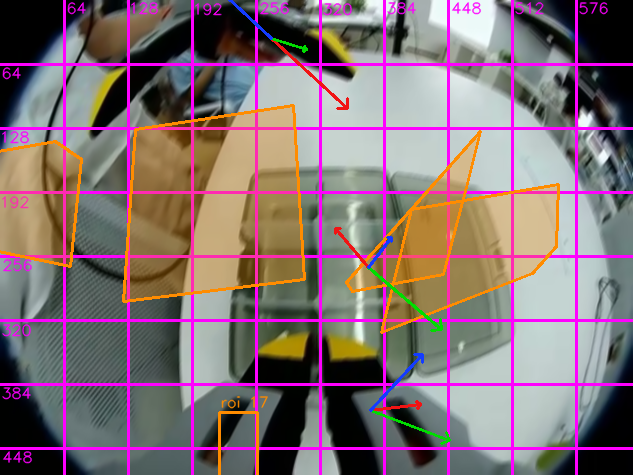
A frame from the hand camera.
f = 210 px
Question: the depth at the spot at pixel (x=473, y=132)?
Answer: 26.6 centimetres

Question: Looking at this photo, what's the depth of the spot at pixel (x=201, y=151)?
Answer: 103.4 centimetres

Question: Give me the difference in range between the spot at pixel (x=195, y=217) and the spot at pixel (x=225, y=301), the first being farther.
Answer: 13.4 centimetres

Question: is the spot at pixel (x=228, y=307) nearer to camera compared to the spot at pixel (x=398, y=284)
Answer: no

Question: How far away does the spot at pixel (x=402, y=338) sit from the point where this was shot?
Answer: 12.4 centimetres

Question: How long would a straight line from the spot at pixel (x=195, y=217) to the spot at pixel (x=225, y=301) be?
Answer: 20.2 centimetres

